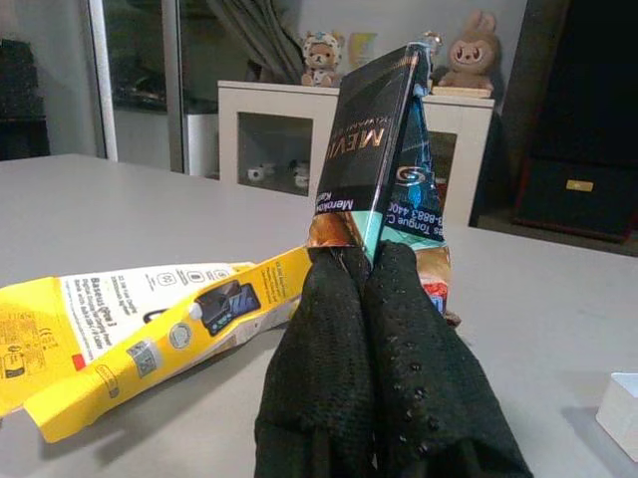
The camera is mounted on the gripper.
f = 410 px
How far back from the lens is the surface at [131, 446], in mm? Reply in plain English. In this image, the depth of the surface at [131, 446] is roughly 206 mm.
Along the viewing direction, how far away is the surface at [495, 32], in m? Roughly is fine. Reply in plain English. The depth of the surface at [495, 32] is 1.18 m.
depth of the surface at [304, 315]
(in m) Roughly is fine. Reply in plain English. The surface at [304, 315] has a depth from the camera of 0.07 m.
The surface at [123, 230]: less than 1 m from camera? Yes.
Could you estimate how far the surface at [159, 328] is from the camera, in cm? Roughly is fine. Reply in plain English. The distance between the lens and the surface at [159, 328] is 22 cm.
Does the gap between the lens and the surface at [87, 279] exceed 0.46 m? No.
